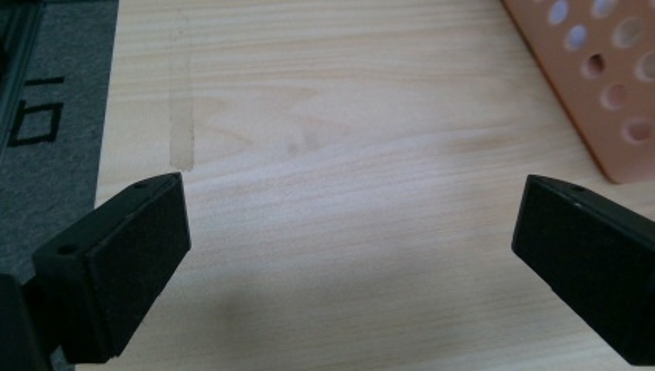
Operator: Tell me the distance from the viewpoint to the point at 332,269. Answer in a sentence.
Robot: The estimated depth of the point at 332,269 from the camera is 4.7 in.
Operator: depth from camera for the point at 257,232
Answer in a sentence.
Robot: The depth of the point at 257,232 is 4.8 in.
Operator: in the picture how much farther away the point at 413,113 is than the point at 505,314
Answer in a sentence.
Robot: Taking the point at 505,314 as the reference, the point at 413,113 is farther away by 1.3 in.
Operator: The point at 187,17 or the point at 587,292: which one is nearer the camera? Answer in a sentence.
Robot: For the point at 187,17 versus the point at 587,292, closer to the camera is the point at 587,292.
